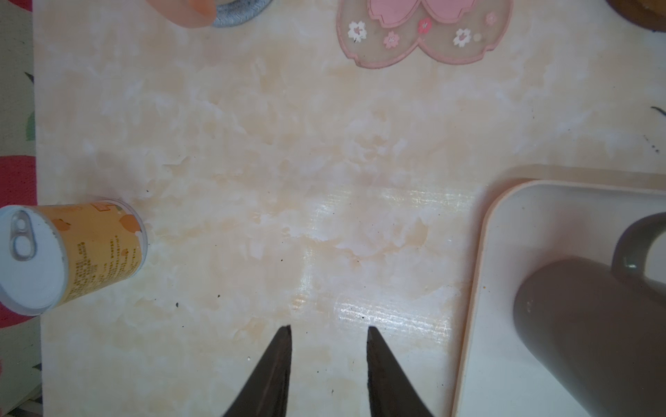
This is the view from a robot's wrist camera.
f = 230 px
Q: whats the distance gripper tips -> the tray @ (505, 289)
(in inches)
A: 6.0
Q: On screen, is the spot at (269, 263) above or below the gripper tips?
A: Above
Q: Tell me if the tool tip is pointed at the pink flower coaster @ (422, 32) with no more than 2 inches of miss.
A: No
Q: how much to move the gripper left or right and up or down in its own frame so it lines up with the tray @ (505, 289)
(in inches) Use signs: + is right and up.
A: [5.2, -1.7]
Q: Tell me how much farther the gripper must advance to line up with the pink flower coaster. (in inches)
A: 5.5
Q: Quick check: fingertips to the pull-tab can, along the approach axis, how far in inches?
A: 2.7
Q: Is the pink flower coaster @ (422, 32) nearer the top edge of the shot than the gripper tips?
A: Yes
